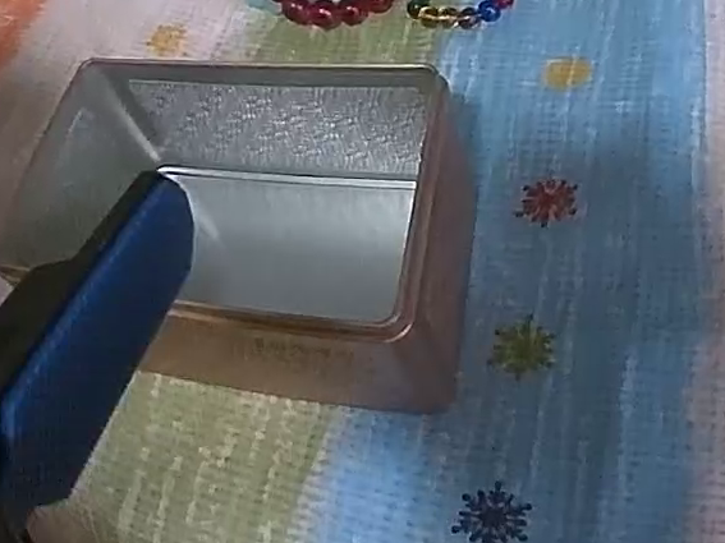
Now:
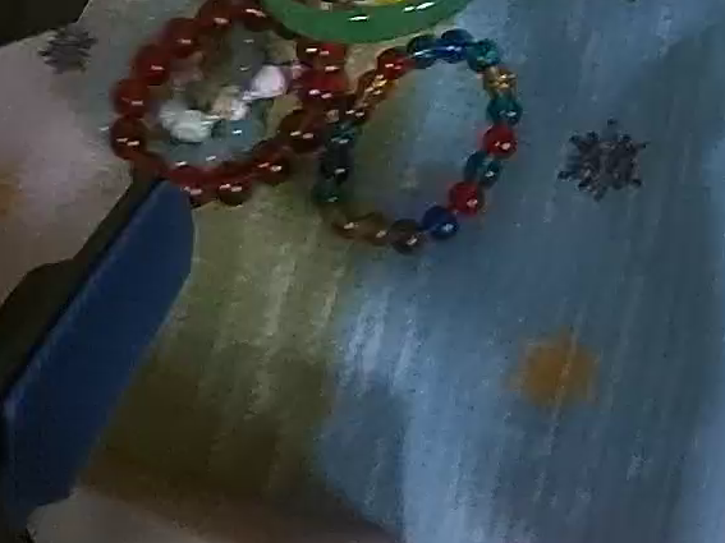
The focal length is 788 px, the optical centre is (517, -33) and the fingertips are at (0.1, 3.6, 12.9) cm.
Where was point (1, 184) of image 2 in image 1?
[171, 34]
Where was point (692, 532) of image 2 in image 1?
[662, 140]
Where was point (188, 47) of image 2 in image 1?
out of view
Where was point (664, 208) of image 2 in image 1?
out of view
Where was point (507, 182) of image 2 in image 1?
out of view
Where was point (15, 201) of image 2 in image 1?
[183, 43]
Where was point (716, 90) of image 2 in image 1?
out of view
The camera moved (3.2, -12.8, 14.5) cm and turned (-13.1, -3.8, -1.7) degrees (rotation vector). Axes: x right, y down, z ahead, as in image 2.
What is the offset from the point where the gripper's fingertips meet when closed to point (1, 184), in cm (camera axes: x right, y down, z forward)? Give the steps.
Same point in image 1: (171, 34)
Lens distortion: too large to triangulate
Estimated depth ≈ 22.0 cm
Right of the camera ≈ -17.7 cm
Down from the camera ≈ 7.5 cm
Offset = (right, down, depth) − fingertips = (-17.7, 7.5, 22.0) − (0.1, 3.6, 12.9) = (-17.8, 3.9, 9.1) cm
Between the fingers? no
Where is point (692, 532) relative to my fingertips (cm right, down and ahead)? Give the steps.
Same point in image 1: (662, 140)
Lens distortion: too large to triangulate
Estimated depth ≈ 14.6 cm
Right of the camera ≈ 4.1 cm
Down from the camera ≈ 13.2 cm
Offset = (right, down, depth) − fingertips = (4.1, 13.2, 14.6) − (0.1, 3.6, 12.9) = (4.0, 9.6, 1.7) cm
Between the fingers? no
